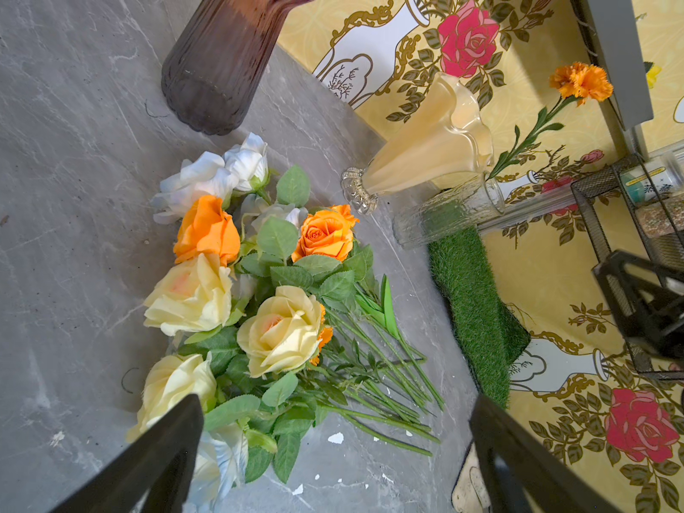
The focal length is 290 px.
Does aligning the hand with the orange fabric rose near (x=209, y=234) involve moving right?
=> No
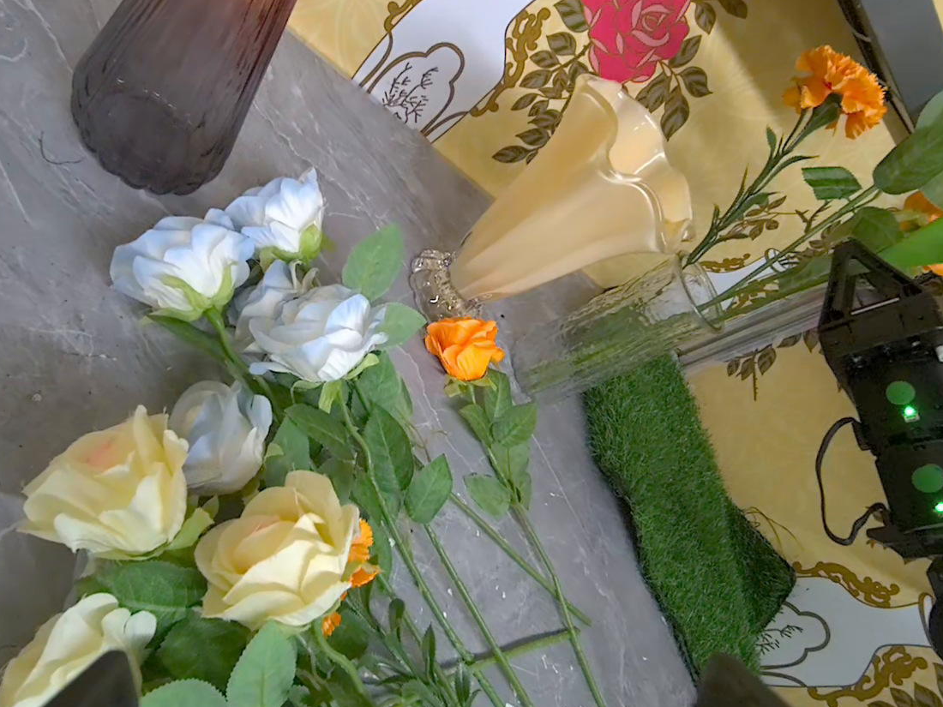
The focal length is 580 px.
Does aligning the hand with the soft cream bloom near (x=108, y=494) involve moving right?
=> No
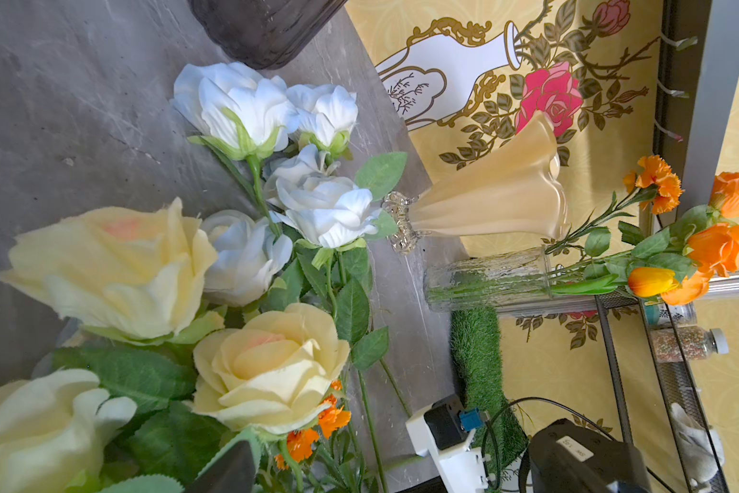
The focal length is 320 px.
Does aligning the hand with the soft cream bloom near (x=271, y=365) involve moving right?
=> No
